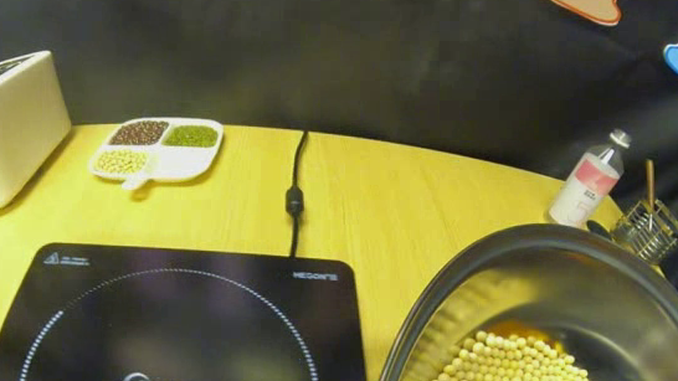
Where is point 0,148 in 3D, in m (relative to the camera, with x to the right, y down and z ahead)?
(-0.345, -0.085, 0.309)

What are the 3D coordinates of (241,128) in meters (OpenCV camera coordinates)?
(-0.136, -0.107, 0.561)

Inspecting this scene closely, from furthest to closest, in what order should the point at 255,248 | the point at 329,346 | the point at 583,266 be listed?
the point at 255,248 > the point at 329,346 > the point at 583,266

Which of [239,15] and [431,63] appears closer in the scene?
[239,15]

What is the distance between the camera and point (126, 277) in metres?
0.255

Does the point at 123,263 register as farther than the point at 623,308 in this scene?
Yes

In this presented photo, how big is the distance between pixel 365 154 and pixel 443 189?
0.391 feet

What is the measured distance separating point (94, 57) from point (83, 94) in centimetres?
7.2

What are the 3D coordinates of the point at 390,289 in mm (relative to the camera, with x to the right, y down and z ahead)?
(49, 102, 354)

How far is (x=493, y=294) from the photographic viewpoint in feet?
0.602

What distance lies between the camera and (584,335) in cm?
19.8

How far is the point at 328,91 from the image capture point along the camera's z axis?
53.5 centimetres

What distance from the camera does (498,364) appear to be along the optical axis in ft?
0.616

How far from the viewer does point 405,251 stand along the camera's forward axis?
405 millimetres

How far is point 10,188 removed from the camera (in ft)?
1.088

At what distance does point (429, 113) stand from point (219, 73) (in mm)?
293

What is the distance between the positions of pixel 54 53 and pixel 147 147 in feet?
0.775

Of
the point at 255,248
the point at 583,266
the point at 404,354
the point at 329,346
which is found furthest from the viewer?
the point at 255,248

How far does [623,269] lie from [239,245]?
31.5 centimetres

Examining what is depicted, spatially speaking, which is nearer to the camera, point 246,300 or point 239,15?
point 246,300

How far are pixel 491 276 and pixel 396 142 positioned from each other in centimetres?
44.3

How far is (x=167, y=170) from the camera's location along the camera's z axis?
427mm

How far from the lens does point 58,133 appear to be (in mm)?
441
